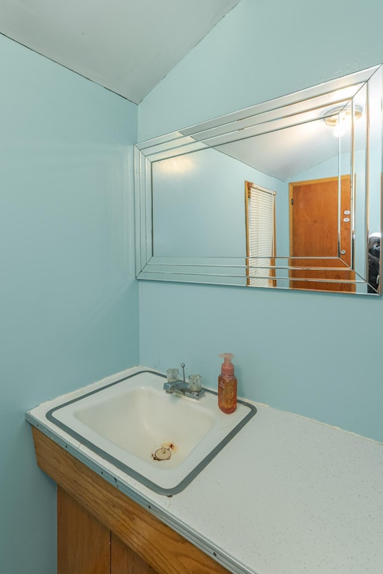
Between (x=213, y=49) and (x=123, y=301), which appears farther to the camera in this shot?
(x=123, y=301)

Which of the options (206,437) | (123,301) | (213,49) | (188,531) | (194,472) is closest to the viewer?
(188,531)

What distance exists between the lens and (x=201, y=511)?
2.06 feet

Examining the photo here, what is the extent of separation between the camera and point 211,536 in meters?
0.57

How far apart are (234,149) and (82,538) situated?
1.34 metres

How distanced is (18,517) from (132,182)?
129 centimetres

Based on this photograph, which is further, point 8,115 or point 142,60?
point 142,60

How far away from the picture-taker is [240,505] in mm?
643

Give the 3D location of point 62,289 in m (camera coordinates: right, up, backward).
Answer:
(-0.46, -0.01, -1.08)

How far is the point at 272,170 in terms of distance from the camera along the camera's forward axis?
0.98 m

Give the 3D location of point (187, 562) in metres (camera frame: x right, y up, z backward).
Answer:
(-0.01, -0.54, -0.61)

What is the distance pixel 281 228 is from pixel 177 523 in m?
0.80

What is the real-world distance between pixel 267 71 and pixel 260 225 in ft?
1.56

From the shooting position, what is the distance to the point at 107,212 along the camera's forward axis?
122 cm

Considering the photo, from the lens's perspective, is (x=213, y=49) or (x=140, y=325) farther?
(x=140, y=325)

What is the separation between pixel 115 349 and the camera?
1289mm

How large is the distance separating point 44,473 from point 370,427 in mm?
1052

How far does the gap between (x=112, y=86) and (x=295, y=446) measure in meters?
1.40

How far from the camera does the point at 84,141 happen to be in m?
1.11

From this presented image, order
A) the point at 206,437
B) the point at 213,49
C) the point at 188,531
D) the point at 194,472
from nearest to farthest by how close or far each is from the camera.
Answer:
1. the point at 188,531
2. the point at 194,472
3. the point at 206,437
4. the point at 213,49

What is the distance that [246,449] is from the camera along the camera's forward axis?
83cm

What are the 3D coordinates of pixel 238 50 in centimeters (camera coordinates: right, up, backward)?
(15, 78, -99)

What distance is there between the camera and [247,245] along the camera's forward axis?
104 centimetres
